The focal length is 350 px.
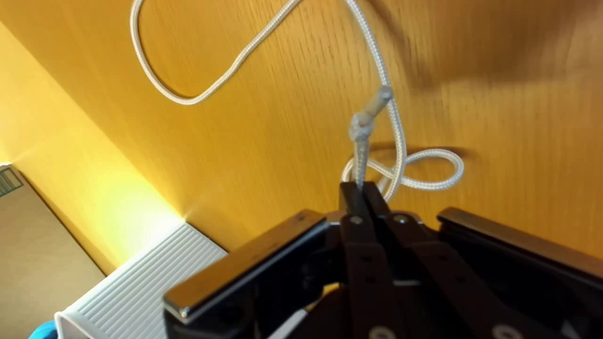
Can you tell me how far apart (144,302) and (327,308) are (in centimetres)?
32.8

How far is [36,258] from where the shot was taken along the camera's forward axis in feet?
1.963

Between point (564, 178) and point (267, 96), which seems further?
point (267, 96)

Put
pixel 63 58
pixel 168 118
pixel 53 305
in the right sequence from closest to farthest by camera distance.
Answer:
pixel 168 118
pixel 63 58
pixel 53 305

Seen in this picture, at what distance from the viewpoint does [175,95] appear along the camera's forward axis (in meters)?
0.340

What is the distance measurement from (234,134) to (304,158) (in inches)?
2.96

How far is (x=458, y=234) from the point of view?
0.397 ft

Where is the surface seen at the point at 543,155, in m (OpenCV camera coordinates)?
(0.155, -0.010, 0.221)

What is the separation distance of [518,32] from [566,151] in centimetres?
8.0

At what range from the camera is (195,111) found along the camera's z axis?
0.342 m

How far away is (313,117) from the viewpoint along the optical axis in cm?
28.5

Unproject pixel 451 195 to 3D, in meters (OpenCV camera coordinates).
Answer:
(0.114, 0.019, 0.263)

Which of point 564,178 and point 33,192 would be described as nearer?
point 564,178

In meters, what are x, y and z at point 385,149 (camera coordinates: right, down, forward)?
(0.065, -0.017, 0.268)

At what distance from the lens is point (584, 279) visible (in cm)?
9.3

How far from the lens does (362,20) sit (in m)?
0.225

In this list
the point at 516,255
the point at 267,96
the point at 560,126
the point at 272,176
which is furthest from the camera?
the point at 272,176

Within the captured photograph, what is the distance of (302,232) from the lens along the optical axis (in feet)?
0.385

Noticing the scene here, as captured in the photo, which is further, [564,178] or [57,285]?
[57,285]

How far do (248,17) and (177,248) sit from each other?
276mm

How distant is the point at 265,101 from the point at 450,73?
0.147m

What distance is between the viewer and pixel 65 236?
63.7 centimetres

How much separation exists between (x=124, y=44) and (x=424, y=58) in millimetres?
285
